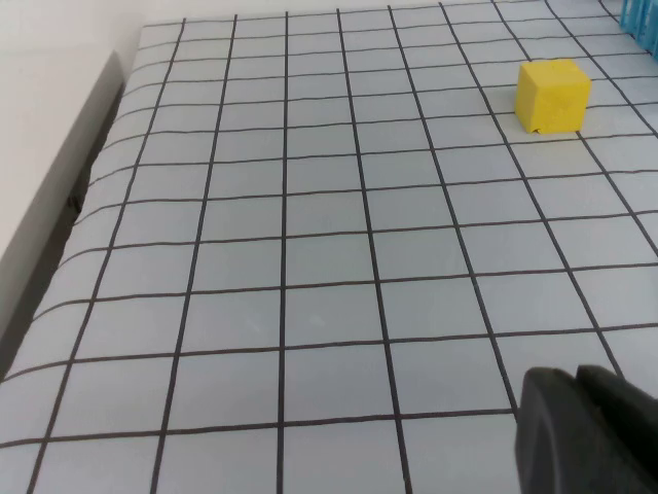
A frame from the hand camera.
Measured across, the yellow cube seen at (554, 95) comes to 50 millimetres.
